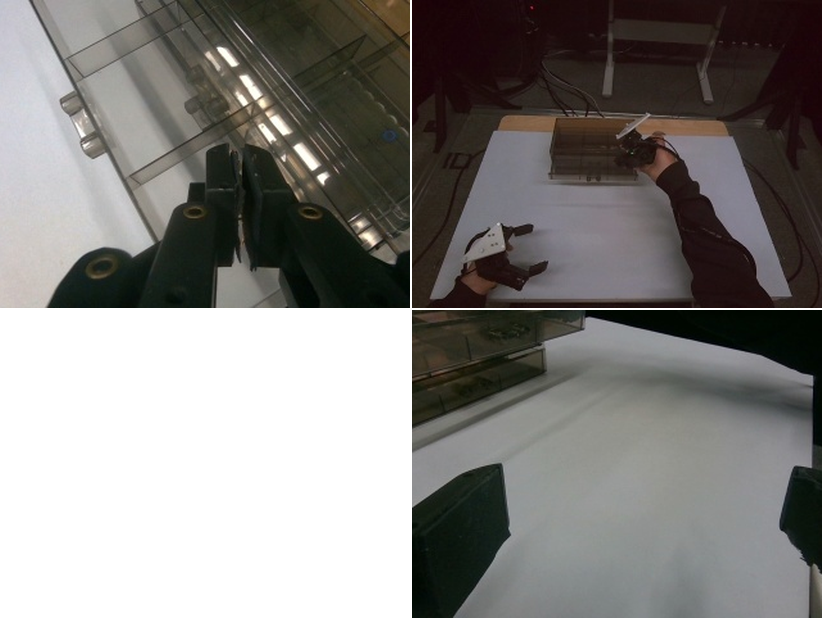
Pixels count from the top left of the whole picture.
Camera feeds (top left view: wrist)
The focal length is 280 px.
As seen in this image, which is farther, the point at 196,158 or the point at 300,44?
the point at 300,44

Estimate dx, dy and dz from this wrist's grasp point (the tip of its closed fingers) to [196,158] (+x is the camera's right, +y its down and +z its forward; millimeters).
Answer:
(-16, -3, 100)

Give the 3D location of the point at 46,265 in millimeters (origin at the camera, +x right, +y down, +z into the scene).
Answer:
(-108, 76, 190)

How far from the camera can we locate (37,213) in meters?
0.202

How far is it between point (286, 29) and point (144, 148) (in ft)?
0.535

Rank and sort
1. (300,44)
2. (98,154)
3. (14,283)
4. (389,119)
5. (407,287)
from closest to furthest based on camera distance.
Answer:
1. (407,287)
2. (98,154)
3. (14,283)
4. (389,119)
5. (300,44)

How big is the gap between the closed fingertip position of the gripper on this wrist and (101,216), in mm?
127

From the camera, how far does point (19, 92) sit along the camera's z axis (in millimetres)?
234

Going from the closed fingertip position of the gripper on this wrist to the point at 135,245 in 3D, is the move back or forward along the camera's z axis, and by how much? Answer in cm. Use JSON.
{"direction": "forward", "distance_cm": 8.0}

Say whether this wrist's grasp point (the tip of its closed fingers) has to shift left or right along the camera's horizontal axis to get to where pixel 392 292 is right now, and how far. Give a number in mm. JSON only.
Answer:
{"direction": "right", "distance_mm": 24}

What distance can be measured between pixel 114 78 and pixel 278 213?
202 millimetres

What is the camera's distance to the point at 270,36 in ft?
0.805

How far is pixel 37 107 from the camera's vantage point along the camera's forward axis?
23.0cm

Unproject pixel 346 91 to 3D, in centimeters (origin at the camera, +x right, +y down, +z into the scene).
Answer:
(11.6, -5.1, 22.6)

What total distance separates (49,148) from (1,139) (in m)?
0.040

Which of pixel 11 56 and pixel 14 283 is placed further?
pixel 11 56

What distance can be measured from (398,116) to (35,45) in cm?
31.5

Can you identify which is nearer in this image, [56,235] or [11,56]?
[56,235]

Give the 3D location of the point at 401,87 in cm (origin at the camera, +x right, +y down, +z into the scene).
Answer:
(16.2, -5.5, 22.6)

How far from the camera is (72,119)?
5.19 inches

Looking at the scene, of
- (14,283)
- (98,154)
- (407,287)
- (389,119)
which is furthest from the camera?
(389,119)

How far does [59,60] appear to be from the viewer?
241 millimetres

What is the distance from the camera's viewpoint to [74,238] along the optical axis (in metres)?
0.195

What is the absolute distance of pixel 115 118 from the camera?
0.736 feet

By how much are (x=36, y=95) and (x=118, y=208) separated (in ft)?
0.401

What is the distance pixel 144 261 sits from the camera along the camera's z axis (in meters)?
0.068

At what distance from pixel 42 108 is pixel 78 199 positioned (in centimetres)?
8.5
